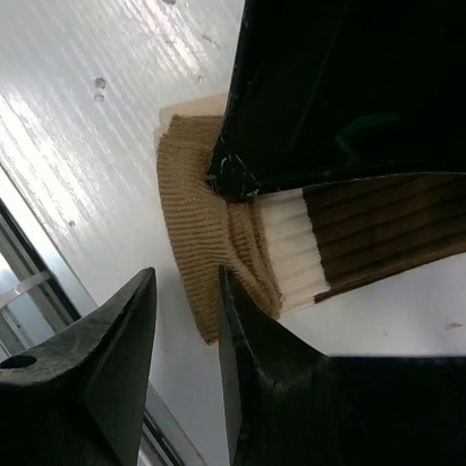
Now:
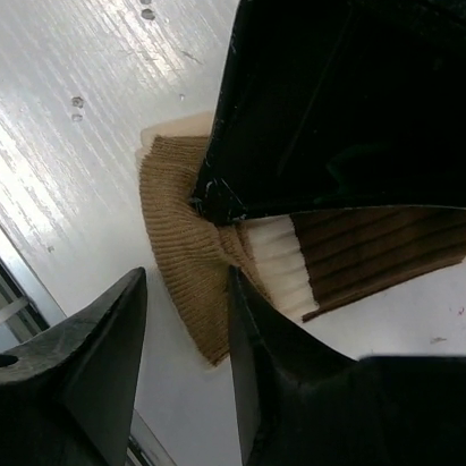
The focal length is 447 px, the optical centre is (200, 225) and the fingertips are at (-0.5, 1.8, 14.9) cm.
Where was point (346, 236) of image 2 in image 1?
[359, 218]
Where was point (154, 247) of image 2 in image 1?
[168, 224]
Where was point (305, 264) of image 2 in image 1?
[317, 245]
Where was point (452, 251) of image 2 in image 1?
out of view
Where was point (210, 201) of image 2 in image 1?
[224, 177]
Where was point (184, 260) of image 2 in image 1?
[195, 240]
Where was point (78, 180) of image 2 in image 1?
[99, 158]
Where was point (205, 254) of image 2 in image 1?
[215, 235]
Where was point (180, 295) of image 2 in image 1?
[191, 277]
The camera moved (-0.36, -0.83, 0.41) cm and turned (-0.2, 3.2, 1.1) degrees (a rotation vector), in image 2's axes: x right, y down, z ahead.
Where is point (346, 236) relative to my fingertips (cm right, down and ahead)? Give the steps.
Same point in image 1: (359, 218)
Lens distortion: small
Corrected for the turn = (359, 218) rotated by (0.2, -3.2, -1.1) degrees = (331, 214)
Disparity in y = 214 - 236 = -22 px
Pixels from centre = 214 - 225 = -11 px
Depth = (focal length * move down - pixels from centre * move ahead) / disparity = (447 * (-0.83) - (-11) * 0.41) / (-22) = (-371.01 - (-4.51)) / (-22) = -366.5 / (-22) = 16.7 cm
Right of the camera = (x - centre x) * depth / focal length = (346 - 200) * 16.7 / 447 = 5.5 cm
Down from the camera = (y - centre y) * depth / focal length = (236 - 225) * 16.7 / 447 = 0.4 cm
From the fingertips = (right, down, depth) - fingertips = (5.5, 0.4, 16.7) - (-0.5, 1.8, 14.9) = (6.0, -1.4, 1.8) cm
Between the fingers? no
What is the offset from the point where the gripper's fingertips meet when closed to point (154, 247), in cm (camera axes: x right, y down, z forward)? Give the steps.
Same point in image 1: (168, 224)
Lens distortion: small
Corrected for the turn = (168, 224) rotated by (0.2, -3.2, -1.1) degrees = (143, 223)
Disparity in y = 223 - 247 = -24 px
Pixels from centre = 223 - 225 = -2 px
Depth = (focal length * move down - pixels from centre * move ahead) / disparity = (447 * (-0.83) - (-2) * 0.41) / (-24) = (-371.01 - (-0.82)) / (-24) = -370.19 / (-24) = 15.4 cm
Right of the camera = (x - centre x) * depth / focal length = (154 - 200) * 15.4 / 447 = -1.6 cm
Down from the camera = (y - centre y) * depth / focal length = (247 - 225) * 15.4 / 447 = 0.8 cm
From the fingertips = (right, down, depth) - fingertips = (-1.6, 0.8, 15.4) - (-0.5, 1.8, 14.9) = (-1.1, -1.0, 0.5) cm
Between the fingers? maybe
